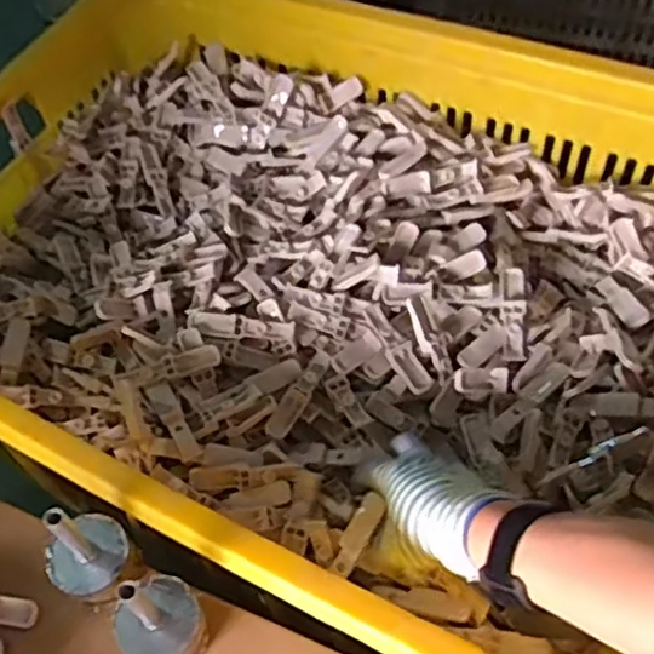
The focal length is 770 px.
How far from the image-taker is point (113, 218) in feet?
2.916

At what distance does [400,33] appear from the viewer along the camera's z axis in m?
0.902

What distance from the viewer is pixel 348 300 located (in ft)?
2.510

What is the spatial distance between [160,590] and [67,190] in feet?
1.838

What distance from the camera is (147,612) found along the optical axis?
0.483 m

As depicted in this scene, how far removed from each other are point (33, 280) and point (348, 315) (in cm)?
34.0

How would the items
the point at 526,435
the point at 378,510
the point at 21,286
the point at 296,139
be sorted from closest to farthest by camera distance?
the point at 378,510 → the point at 526,435 → the point at 21,286 → the point at 296,139

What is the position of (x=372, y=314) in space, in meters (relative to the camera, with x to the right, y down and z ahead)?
(0.041, -0.008, 0.753)

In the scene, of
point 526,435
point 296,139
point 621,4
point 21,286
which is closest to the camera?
point 526,435

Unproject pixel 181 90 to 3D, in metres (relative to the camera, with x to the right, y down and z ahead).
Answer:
(-0.181, -0.279, 0.990)

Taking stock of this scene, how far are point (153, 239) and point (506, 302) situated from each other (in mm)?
388

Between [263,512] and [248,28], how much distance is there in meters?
0.614

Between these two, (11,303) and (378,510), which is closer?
(378,510)

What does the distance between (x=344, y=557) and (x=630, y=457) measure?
0.252 meters

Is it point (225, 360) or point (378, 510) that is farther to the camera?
point (225, 360)

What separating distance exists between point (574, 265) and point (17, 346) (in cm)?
57.3

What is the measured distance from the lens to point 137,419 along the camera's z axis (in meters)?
0.668

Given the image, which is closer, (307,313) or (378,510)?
(378,510)

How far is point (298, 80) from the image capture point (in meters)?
0.950

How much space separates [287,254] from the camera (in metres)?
0.811

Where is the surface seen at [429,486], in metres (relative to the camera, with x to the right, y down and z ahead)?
(0.073, 0.116, 0.554)

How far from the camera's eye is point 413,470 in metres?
0.572

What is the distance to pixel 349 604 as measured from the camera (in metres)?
0.485
